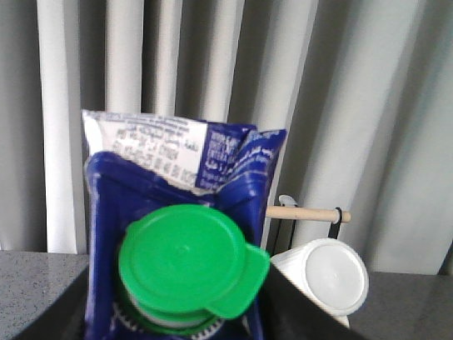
[INFO] camera range to the green cap: 8.5 centimetres
[INFO] the green cap_width: 3.1 centimetres
